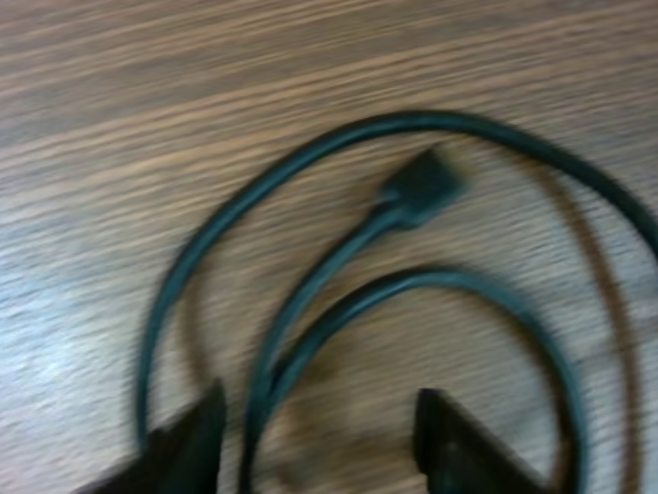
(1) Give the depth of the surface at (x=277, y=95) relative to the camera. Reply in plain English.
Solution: The surface at (x=277, y=95) sits 12.1 centimetres from the camera.
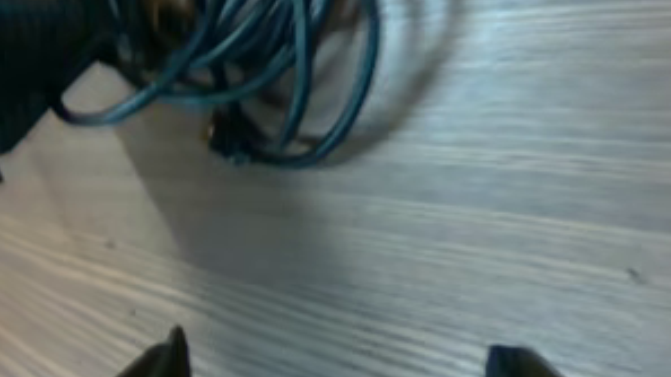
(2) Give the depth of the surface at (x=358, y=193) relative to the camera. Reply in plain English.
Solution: The surface at (x=358, y=193) sits 27.7 centimetres from the camera.
